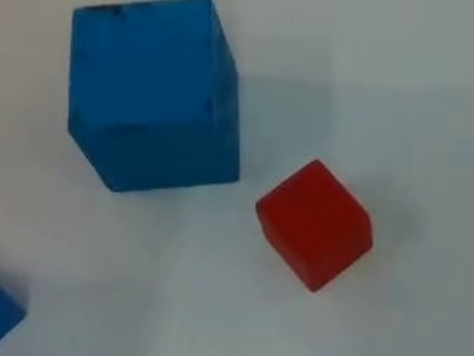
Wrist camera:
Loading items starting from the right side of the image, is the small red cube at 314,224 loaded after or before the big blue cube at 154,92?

before

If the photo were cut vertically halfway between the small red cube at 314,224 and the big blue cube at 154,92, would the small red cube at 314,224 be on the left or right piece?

right

